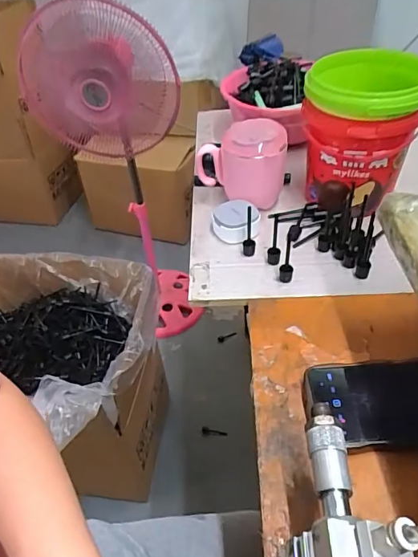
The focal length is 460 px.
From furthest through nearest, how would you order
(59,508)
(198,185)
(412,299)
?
(198,185) → (412,299) → (59,508)

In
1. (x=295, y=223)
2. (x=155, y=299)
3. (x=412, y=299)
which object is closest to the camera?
(x=412, y=299)

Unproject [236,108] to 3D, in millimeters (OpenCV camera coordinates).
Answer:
(39, -244, 687)

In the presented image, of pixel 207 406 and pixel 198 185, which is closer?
pixel 198 185

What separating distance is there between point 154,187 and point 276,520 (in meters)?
1.389

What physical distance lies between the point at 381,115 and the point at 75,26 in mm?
704

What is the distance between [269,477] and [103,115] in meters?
0.867

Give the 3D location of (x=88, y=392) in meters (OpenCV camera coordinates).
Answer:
(-0.198, 0.188, 0.730)

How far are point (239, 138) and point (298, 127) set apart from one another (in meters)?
0.151

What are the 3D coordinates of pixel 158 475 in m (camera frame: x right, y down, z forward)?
(-0.123, 0.481, 1.075)

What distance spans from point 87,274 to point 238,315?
1.939 ft

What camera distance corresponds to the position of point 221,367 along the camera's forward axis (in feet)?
4.249

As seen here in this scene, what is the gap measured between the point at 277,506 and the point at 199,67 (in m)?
1.607

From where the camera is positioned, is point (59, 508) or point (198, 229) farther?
point (198, 229)

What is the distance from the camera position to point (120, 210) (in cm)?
169.3

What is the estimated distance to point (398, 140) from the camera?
0.507 meters

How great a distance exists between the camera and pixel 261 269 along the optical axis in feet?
1.739

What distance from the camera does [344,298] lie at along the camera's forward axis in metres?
0.484

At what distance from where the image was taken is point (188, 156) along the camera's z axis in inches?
61.98

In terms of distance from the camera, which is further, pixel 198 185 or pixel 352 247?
pixel 198 185

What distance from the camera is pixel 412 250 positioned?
0.328 meters

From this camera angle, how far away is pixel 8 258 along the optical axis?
1.012 m

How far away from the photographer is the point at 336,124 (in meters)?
0.506
